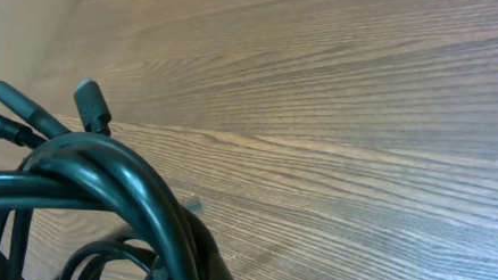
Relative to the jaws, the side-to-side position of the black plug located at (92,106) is 4cm left.
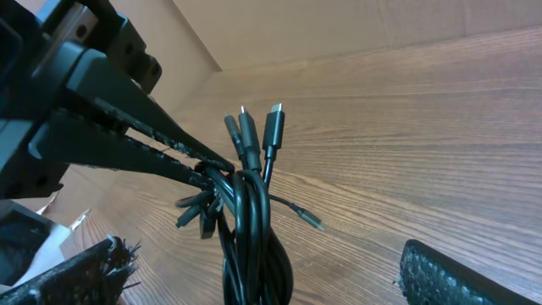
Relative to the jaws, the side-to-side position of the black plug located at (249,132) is 1cm left.
